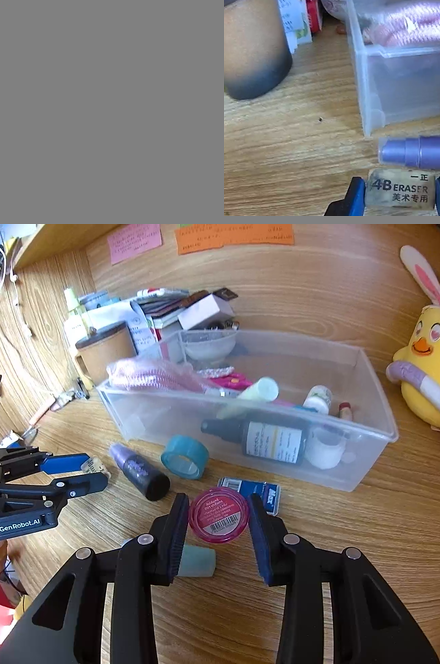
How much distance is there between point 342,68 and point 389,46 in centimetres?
12.2

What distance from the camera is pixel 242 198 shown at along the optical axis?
15.2 cm

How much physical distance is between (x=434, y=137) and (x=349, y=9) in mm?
115

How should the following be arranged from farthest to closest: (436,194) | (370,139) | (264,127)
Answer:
(264,127) → (370,139) → (436,194)

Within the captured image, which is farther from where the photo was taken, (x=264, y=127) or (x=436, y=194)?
(x=264, y=127)

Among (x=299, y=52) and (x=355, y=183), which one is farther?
(x=299, y=52)

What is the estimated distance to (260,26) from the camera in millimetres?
180

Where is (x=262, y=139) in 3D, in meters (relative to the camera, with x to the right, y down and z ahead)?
(-0.063, 0.026, 0.187)

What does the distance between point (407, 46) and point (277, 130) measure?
131 millimetres

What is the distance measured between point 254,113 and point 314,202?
114 millimetres

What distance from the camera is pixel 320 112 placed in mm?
195

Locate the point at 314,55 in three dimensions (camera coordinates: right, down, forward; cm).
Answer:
(-2.4, -6.3, 26.3)

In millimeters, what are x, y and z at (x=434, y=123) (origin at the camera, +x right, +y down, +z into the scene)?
(84, 12, 165)

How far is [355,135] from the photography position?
0.562 feet

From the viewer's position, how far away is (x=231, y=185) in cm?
16.2

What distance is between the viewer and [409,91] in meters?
0.141

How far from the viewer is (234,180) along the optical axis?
6.47 inches

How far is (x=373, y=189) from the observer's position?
11.2 cm

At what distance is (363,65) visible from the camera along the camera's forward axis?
0.393 ft

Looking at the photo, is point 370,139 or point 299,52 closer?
point 370,139

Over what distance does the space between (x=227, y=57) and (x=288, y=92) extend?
0.245 feet

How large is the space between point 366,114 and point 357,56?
0.051m

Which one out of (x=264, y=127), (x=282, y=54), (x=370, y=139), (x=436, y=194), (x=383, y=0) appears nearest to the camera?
(x=436, y=194)
